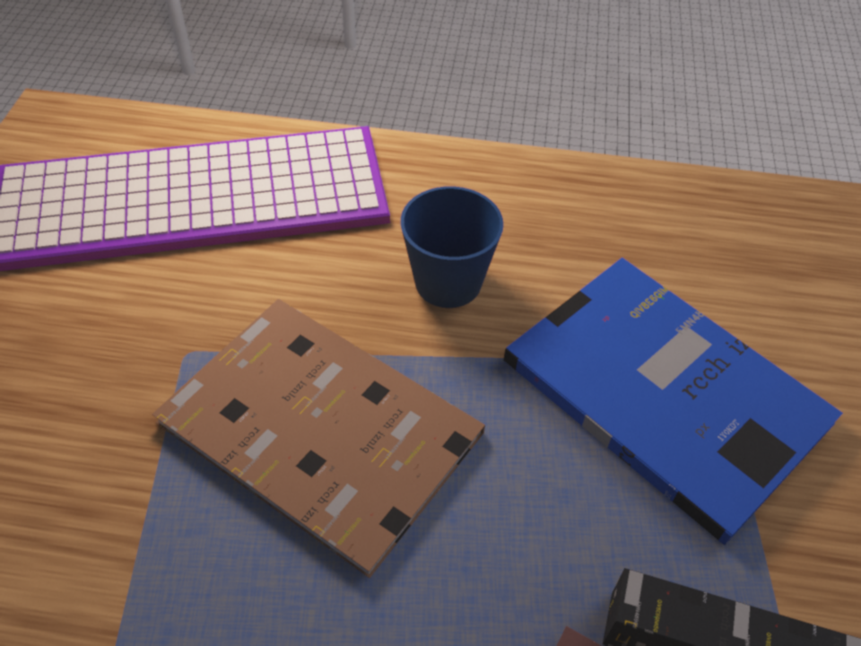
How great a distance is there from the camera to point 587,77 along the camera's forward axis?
1973 mm

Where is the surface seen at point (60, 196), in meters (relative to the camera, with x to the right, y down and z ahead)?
(-0.340, -0.116, 0.782)

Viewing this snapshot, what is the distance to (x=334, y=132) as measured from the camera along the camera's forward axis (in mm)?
847

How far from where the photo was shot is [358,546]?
0.583 m

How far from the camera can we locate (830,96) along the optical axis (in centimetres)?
195.1

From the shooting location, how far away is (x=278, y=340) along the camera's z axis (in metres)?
0.691

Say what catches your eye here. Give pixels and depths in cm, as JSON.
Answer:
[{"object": "book", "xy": [322, 432], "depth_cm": 63.8}]

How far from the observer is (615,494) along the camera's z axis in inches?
24.68

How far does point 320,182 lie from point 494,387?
268 millimetres

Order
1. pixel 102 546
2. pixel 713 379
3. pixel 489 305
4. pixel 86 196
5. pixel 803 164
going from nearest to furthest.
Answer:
1. pixel 102 546
2. pixel 713 379
3. pixel 489 305
4. pixel 86 196
5. pixel 803 164

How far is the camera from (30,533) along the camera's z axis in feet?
1.961

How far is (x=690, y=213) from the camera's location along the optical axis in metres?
0.812

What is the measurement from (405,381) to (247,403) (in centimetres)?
12.3

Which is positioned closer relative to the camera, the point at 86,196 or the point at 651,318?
the point at 651,318

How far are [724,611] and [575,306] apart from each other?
0.275m

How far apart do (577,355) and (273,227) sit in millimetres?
296

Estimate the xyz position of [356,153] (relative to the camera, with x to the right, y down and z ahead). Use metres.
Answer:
(-0.072, -0.165, 0.830)

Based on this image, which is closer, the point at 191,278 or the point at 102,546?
the point at 102,546
